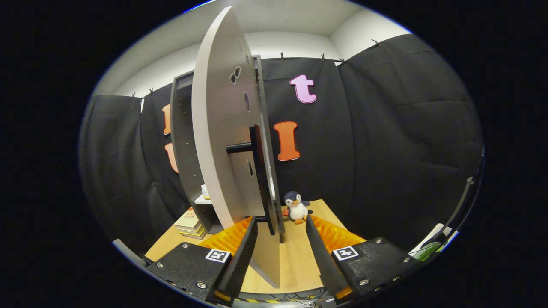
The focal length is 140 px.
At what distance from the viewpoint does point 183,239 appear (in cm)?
54.5

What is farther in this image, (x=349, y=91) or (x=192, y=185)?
(x=349, y=91)

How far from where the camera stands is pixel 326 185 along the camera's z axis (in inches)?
41.08

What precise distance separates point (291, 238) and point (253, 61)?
89.4 cm

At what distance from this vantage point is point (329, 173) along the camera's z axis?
1.031 meters

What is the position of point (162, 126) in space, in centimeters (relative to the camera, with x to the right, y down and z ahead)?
(-102.4, -33.8, 89.9)

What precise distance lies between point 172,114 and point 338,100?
3.640 feet

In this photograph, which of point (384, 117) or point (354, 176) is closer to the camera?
point (384, 117)

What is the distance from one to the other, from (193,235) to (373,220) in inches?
50.98

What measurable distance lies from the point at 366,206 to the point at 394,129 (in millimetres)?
730

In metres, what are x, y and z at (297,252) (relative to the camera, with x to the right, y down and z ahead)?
(0.087, 0.465, 0.483)

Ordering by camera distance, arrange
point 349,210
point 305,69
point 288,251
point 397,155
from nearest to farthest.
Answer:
point 288,251, point 397,155, point 305,69, point 349,210

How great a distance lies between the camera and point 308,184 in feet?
3.390

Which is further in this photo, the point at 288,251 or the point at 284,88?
the point at 284,88

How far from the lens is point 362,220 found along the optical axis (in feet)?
3.188

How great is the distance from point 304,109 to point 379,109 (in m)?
0.563

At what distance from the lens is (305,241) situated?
1.811ft

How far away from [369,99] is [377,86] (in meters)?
0.144

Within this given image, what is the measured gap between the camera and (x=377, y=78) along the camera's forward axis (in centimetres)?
63.5

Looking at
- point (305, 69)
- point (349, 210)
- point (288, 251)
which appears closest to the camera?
point (288, 251)

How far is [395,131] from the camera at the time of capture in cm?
65.5

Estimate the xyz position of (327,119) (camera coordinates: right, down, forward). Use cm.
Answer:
(37.2, -35.1, 97.4)

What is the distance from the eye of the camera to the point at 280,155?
0.978 metres
